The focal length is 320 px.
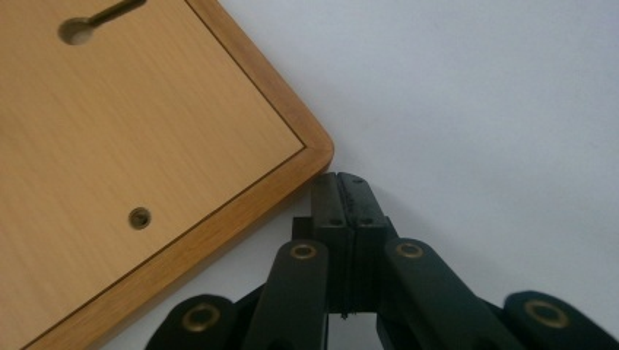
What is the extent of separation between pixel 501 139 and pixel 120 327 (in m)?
0.155

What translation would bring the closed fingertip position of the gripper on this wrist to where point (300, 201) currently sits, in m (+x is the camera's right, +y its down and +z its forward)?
(-0.012, 0.002, -0.016)

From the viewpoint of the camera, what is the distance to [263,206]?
0.354 ft

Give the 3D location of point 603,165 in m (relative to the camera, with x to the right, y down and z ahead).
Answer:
(0.122, -0.004, 0.131)

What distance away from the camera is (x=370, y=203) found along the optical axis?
8.3 centimetres

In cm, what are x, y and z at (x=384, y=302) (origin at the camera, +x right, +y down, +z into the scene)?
(1.7, 2.9, 7.2)

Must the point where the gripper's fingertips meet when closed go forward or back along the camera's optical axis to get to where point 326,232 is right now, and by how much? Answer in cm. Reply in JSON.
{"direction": "back", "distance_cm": 3.8}

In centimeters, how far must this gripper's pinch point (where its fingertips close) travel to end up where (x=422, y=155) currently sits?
4.1

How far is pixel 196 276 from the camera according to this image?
10.8cm

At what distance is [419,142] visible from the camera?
0.416ft

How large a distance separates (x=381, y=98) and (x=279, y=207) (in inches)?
2.44

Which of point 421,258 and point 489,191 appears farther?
point 489,191

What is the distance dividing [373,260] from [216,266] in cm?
5.9

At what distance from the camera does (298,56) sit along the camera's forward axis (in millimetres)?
133

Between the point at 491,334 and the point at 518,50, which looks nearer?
the point at 491,334

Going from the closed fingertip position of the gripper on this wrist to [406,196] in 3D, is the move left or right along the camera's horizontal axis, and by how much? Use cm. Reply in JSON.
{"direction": "right", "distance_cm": 2.8}

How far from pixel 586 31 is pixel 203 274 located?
0.657 feet

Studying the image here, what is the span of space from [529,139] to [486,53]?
4.3 centimetres

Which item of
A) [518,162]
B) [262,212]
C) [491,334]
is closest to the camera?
[491,334]

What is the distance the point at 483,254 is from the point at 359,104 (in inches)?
2.92

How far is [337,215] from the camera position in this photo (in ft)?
0.256

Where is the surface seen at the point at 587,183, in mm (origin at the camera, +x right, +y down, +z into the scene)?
(113, 3, 128)

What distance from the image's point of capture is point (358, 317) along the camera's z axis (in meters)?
0.089

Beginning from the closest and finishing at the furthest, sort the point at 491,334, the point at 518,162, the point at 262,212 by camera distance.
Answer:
the point at 491,334 → the point at 262,212 → the point at 518,162

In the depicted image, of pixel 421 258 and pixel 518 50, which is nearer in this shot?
pixel 421 258

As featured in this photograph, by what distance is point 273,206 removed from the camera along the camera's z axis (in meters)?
0.109

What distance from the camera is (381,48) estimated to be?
13.7 cm
